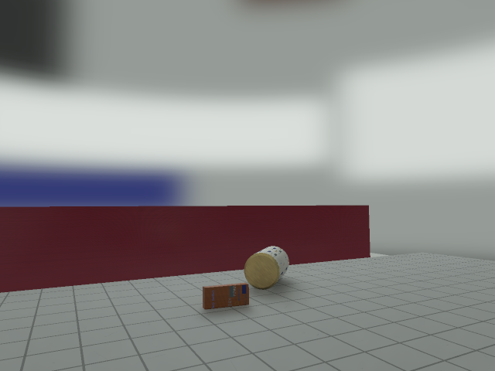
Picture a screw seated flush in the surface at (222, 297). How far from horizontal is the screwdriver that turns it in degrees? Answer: 0 degrees
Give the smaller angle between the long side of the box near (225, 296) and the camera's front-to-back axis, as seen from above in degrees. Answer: 69 degrees
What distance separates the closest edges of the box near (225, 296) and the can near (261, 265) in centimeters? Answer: 8.9 cm
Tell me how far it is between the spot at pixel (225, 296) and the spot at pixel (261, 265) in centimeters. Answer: 12.8 cm
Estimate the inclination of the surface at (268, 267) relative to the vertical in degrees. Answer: 0 degrees
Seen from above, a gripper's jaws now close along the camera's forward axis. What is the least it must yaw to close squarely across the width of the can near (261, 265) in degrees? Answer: 75 degrees
